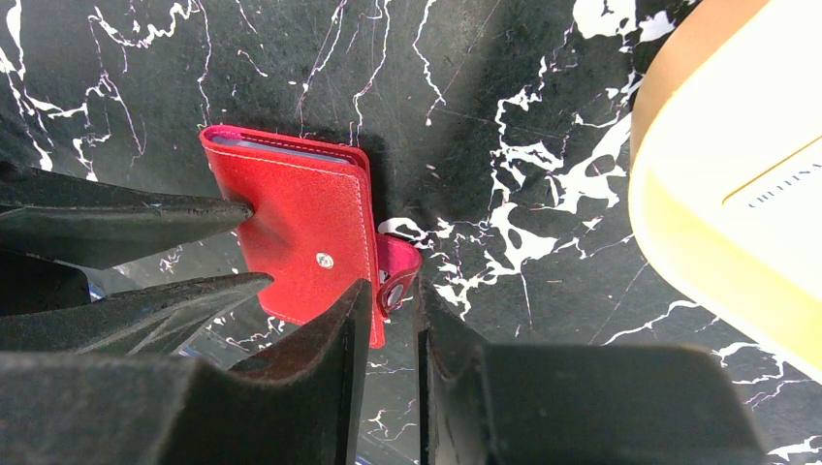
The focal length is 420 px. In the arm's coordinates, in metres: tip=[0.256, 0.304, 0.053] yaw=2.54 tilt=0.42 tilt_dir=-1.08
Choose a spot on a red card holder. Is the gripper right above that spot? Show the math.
Red card holder: at (312, 242)
Spot straight below the gripper: (424, 226)
Error right in the image ≈ -0.045 m
Error up in the image ≈ -0.010 m
Image right, in the arm's axes = (cos(yaw), sin(yaw)) = (cos(2.54), sin(2.54)) = (-0.824, 0.566)
Image up, in the arm's axes = (-sin(yaw), cos(yaw)) = (-0.566, -0.824)
Move = error right * image right + error up * image up = -0.045 * (-0.824, 0.566) + (-0.010) * (-0.566, -0.824) = (0.043, -0.017) m
New position = tip + move = (0.256, 0.304) + (0.043, -0.017) = (0.299, 0.287) m
Distance to move = sqrt(0.043^2 + (-0.017)^2) = 0.046 m
Lined up (within 0.02 m)? 0.046 >= 0.02, so no
